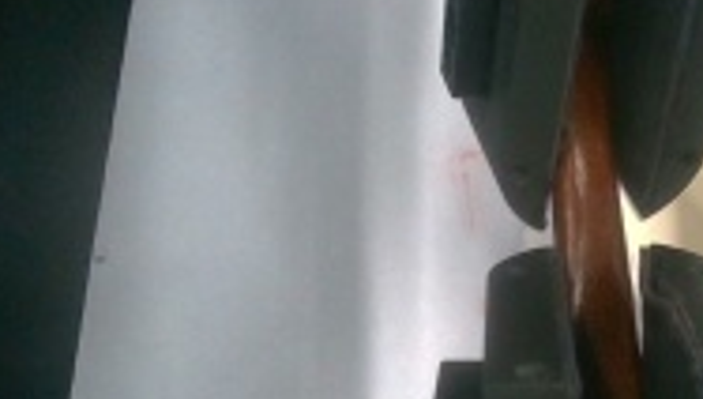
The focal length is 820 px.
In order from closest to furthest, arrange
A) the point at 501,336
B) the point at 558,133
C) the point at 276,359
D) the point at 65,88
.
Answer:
the point at 501,336 → the point at 558,133 → the point at 276,359 → the point at 65,88

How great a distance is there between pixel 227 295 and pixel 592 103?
0.11m

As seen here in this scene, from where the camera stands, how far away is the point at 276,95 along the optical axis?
0.22m

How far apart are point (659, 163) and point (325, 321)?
4.35 inches

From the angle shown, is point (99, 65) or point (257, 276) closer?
point (257, 276)

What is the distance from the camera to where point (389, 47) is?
22.2 centimetres

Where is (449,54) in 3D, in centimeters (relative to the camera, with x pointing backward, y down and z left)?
(-11.6, -2.0, -1.4)

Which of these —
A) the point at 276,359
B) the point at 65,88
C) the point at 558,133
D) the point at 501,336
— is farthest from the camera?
the point at 65,88

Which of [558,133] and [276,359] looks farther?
[276,359]

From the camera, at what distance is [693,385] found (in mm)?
67

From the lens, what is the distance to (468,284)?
20.4 centimetres

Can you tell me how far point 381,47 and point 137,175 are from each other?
68 mm

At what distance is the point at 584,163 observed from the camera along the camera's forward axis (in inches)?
4.10

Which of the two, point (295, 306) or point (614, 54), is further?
point (295, 306)

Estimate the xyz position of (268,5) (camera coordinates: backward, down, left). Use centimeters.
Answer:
(-22.3, -4.9, 1.9)

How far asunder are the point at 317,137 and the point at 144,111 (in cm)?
4.1

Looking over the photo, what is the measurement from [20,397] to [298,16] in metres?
0.17

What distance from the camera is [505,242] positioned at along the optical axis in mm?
207

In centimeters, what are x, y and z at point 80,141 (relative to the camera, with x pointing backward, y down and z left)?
(-32.0, -2.0, 9.3)

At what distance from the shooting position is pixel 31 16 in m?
0.33

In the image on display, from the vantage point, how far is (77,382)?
19.5cm

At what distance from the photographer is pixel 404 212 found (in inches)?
8.23

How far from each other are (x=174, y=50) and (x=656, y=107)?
0.454ft
